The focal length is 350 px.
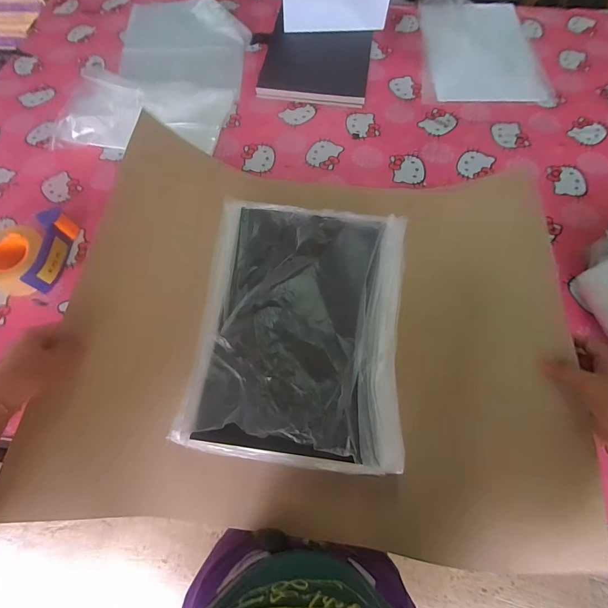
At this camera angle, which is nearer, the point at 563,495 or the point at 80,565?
the point at 563,495

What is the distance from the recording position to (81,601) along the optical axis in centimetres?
116.5

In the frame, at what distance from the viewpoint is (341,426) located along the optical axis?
0.457 m

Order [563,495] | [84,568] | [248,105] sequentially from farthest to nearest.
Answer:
[84,568] > [248,105] > [563,495]

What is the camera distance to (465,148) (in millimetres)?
771

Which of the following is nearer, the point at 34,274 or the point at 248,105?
the point at 34,274

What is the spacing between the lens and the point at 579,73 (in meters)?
0.885

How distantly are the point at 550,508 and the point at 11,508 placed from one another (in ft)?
1.975

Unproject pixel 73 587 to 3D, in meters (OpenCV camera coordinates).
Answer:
(-0.778, 0.957, 1.176)

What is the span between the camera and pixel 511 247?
19.86 inches

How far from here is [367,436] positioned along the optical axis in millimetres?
460

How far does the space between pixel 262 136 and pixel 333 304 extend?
47.7 centimetres

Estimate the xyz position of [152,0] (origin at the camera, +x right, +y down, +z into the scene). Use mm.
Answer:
(-451, -902, 999)

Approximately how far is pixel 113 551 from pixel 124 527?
77mm

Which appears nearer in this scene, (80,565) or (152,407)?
(152,407)

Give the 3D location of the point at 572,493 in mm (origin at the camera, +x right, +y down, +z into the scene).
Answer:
(285, 201, 385)

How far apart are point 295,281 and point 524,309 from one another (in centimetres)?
32.2

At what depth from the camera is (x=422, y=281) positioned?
0.593m

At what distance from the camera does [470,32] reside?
2.950 feet

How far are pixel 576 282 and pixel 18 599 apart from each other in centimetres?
178.4

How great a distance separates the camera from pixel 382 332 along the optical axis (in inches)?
20.51

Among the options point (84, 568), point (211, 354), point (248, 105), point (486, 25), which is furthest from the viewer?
point (84, 568)

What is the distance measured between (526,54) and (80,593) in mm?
2103
